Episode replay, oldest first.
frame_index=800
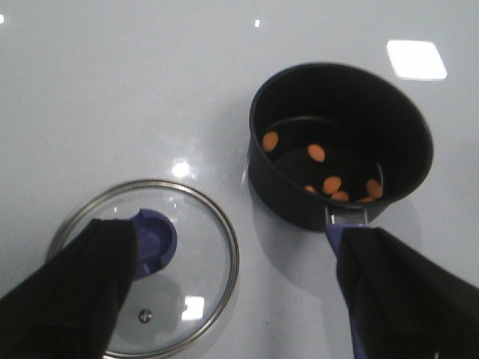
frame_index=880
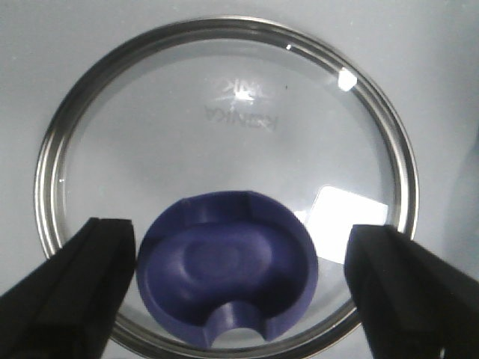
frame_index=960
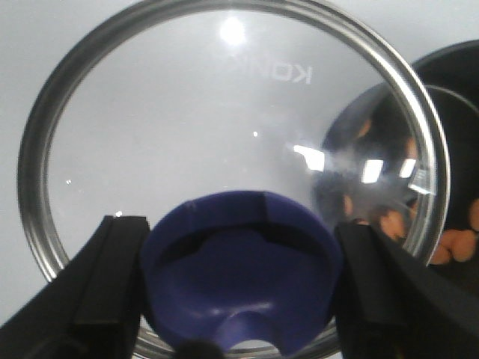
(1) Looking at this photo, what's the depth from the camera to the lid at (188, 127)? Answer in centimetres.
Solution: Approximately 29 cm
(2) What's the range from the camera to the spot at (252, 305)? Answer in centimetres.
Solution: Approximately 10 cm
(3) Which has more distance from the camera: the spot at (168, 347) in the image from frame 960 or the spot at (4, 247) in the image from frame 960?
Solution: The spot at (4, 247) in the image from frame 960
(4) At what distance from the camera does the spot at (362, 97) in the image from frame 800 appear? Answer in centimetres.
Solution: Approximately 40 cm
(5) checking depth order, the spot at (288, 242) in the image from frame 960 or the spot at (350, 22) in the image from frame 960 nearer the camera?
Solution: The spot at (288, 242) in the image from frame 960
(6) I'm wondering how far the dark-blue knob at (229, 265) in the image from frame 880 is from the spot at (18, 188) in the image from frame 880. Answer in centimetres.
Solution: Approximately 11 cm
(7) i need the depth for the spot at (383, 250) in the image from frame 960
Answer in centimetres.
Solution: Approximately 10 cm
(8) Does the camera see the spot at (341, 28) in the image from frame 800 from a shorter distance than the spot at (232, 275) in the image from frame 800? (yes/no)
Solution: No
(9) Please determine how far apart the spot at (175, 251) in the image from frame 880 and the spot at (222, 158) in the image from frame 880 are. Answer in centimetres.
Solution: Approximately 6 cm
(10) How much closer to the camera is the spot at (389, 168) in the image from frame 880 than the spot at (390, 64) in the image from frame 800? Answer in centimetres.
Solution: 35 cm
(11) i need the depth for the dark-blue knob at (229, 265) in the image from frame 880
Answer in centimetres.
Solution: Approximately 13 cm
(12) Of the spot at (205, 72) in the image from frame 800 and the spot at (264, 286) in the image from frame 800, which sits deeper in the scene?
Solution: The spot at (205, 72) in the image from frame 800
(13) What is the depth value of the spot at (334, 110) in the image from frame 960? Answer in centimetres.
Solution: Approximately 29 cm
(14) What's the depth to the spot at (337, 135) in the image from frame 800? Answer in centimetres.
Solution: Approximately 44 cm
